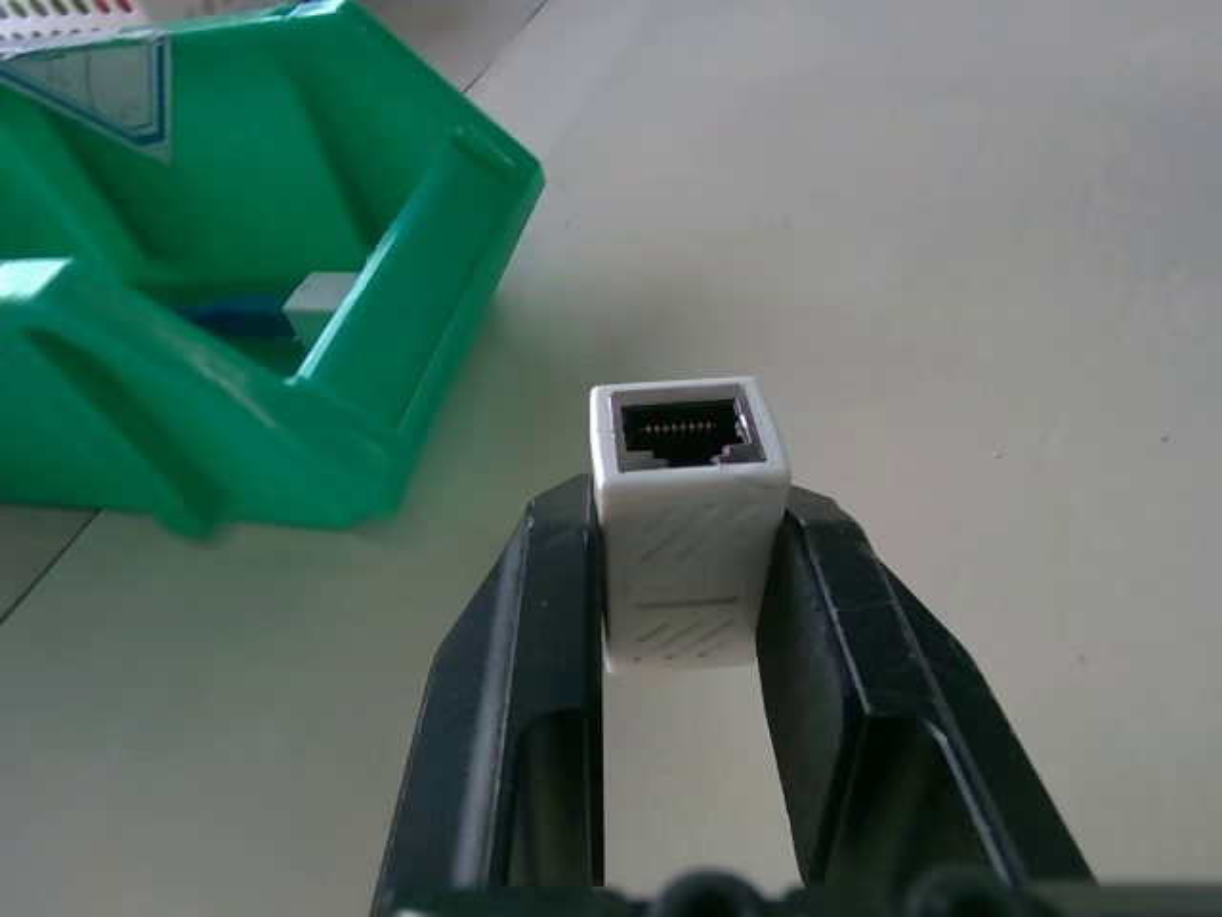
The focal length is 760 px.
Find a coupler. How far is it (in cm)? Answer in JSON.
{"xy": [690, 516], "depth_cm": 8.0}
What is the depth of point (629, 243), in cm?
23.7
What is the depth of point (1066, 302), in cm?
19.0
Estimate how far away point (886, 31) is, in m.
0.30
